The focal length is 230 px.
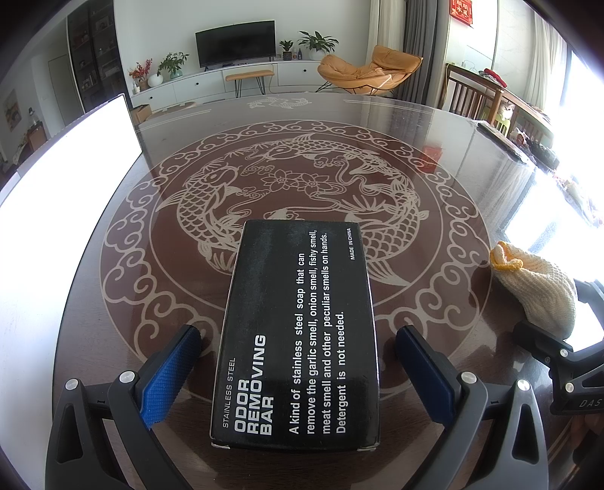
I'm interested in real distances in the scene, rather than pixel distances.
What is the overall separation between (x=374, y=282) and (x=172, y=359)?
115 millimetres

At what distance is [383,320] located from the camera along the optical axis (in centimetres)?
11.9

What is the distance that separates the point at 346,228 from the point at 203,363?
0.10m

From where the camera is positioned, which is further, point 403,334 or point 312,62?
point 312,62

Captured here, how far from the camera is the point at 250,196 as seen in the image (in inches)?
7.17

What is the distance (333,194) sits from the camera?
0.599 feet

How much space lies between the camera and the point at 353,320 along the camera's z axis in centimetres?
8.5

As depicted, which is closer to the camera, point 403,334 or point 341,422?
point 341,422

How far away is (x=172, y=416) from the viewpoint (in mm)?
87

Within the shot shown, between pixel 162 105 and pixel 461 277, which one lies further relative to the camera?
pixel 162 105

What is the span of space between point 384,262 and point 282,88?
2.75 metres

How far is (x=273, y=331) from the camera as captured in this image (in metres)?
0.08

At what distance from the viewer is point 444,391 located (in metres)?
0.06

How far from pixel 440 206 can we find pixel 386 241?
0.08 meters

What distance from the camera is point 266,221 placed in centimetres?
11.4

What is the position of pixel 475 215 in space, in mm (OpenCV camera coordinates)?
(176, -45, 174)

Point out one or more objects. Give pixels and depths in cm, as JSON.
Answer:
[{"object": "glossy dark table", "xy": [472, 181], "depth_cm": 21.2}, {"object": "flat black cardboard soap box", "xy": [298, 336], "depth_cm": 8.1}]

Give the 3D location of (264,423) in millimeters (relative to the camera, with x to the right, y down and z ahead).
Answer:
(-10, 52, 61)
